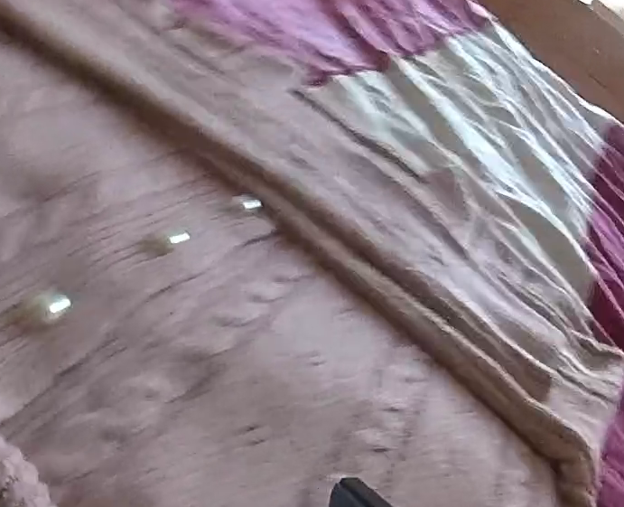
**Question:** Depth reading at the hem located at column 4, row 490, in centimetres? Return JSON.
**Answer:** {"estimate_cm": 10.9}

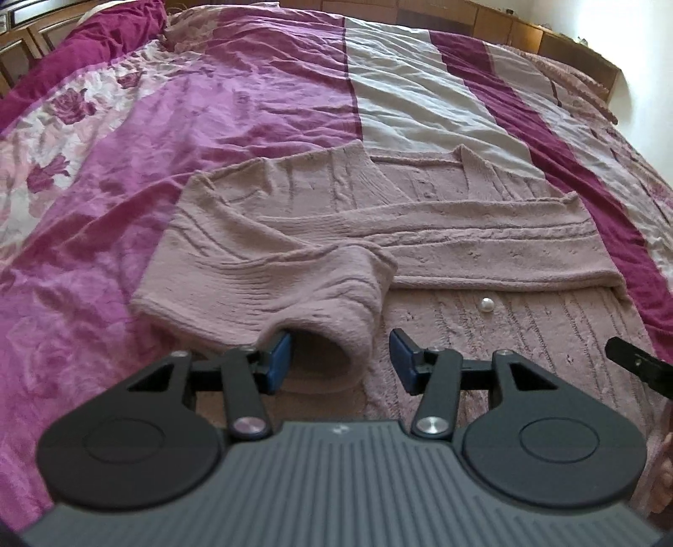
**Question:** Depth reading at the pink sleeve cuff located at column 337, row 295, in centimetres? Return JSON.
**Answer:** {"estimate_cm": 17.7}

